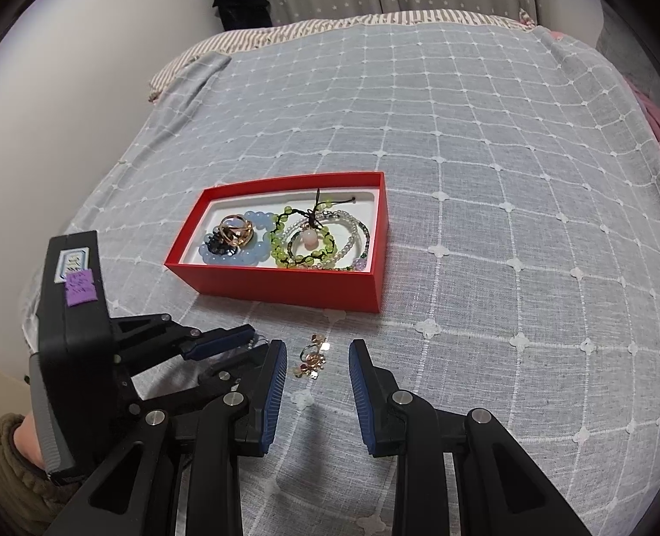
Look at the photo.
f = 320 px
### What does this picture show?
Black gripper jaws are open around a small pile of gold-coloured jewellery on a grey checked cover, in front of an open red box of bracelets.

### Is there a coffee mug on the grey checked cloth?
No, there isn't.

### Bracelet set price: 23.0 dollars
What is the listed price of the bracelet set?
The bracelet set is priced at 23.0 dollars.

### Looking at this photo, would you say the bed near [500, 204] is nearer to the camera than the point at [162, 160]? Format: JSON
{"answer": true}

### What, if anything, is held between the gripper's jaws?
Nothing is being held.

